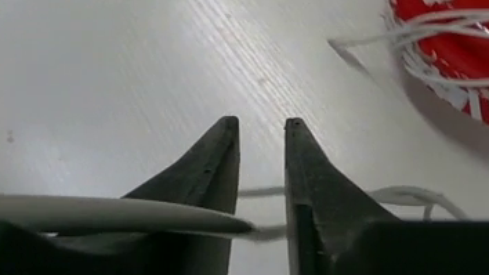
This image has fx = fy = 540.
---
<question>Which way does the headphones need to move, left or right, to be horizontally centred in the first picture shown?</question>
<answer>Left</answer>
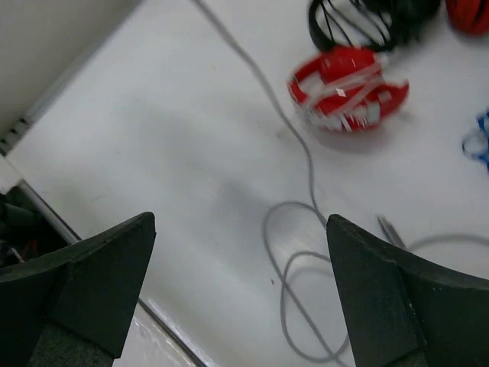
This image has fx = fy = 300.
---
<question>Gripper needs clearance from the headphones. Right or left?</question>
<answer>Left</answer>
